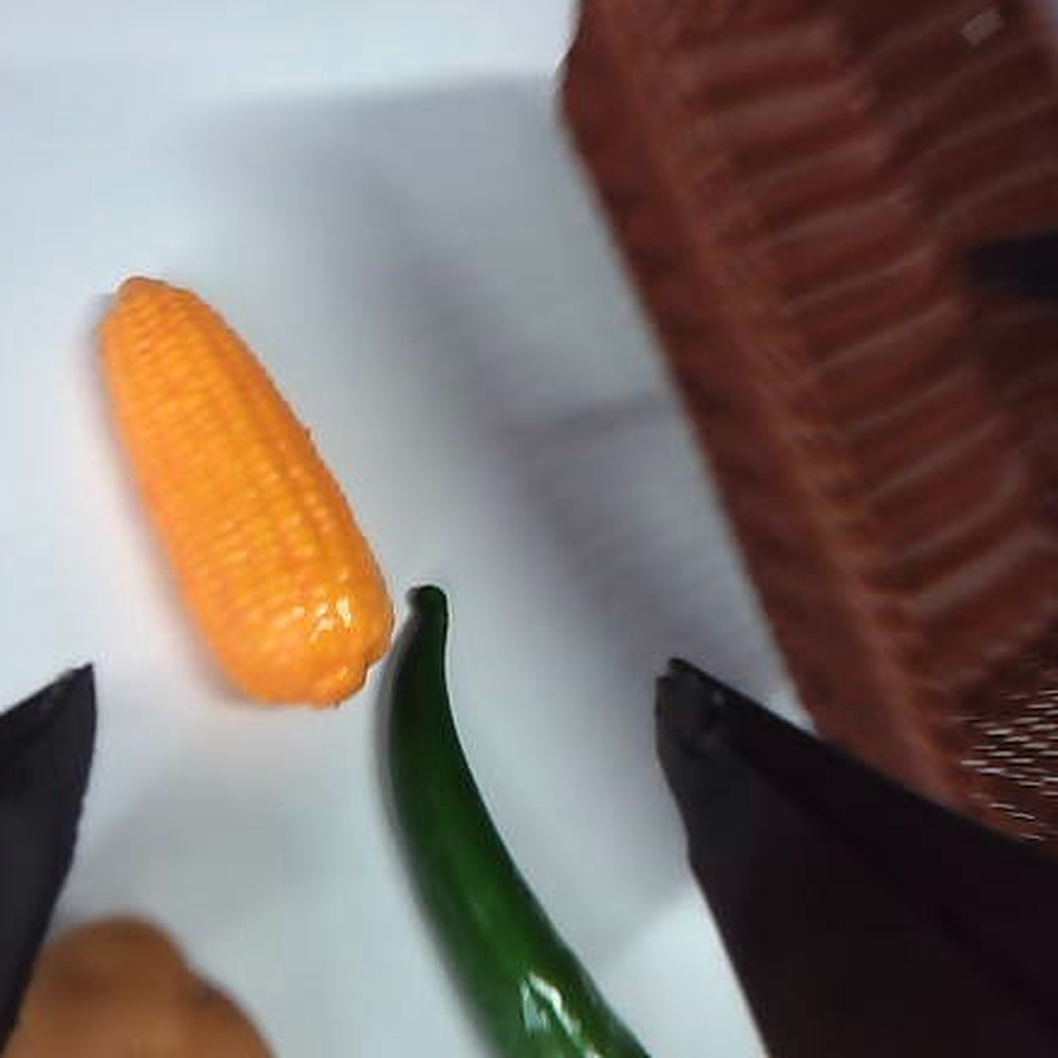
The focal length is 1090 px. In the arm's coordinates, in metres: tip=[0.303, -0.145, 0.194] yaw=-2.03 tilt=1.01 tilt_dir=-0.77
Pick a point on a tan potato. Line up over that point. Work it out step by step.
Tan potato: pixel (112, 986)
Where the gripper would land: (123, 906)
Gap right in the image: about -0.002 m
Gap up in the image: about -0.017 m
Image right, in the arm's axes = (cos(yaw), sin(yaw)) = (cos(-2.03), sin(-2.03)) = (-0.443, -0.896)
Image up, in the arm's axes = (-sin(yaw), cos(yaw)) = (0.896, -0.443)
Move = gap right * image right + gap up * image up = -0.002 * (-0.443, -0.896) + (-0.017) * (0.896, -0.443) = (-0.014, 0.009) m
Target = tip + move = (0.303, -0.145) + (-0.014, 0.009) = (0.289, -0.136) m
Length of the move = sqrt((-0.014)^2 + 0.009^2) = 0.017 m
Lined up already (within 0.02 m)? 0.017 < 0.02, so yes
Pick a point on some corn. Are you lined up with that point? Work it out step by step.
Corn: pixel (283, 593)
Where the gripper would land: (123, 906)
Gap right in the image: about 0.029 m
Gap up in the image: about 0.075 m
Image right, in the arm's axes = (cos(yaw), sin(yaw)) = (cos(-2.03), sin(-2.03)) = (-0.443, -0.896)
Image up, in the arm's axes = (-sin(yaw), cos(yaw)) = (0.896, -0.443)
Move = gap right * image right + gap up * image up = 0.029 * (-0.443, -0.896) + 0.075 * (0.896, -0.443) = (0.054, -0.059) m
Target = tip + move = (0.303, -0.145) + (0.054, -0.059) = (0.357, -0.204) m
Length of the move = sqrt(0.054^2 + (-0.059)^2) = 0.080 m
Lined up (within 0.02 m)? 0.080 >= 0.02, so no
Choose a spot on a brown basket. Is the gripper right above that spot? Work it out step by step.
Brown basket: pixel (822, 102)
Where the gripper would land: (123, 906)
Gap right in the image: about 0.178 m
Gap up in the image: about 0.251 m
Image right, in the arm's axes = (cos(yaw), sin(yaw)) = (cos(-2.03), sin(-2.03)) = (-0.443, -0.896)
Image up, in the arm's axes = (-sin(yaw), cos(yaw)) = (0.896, -0.443)
Move = gap right * image right + gap up * image up = 0.178 * (-0.443, -0.896) + 0.251 * (0.896, -0.443) = (0.146, -0.271) m
Target = tip + move = (0.303, -0.145) + (0.146, -0.271) = (0.449, -0.416) m
Length of the move = sqrt(0.146^2 + (-0.271)^2) = 0.308 m
Lined up (within 0.02 m)? 0.308 >= 0.02, so no
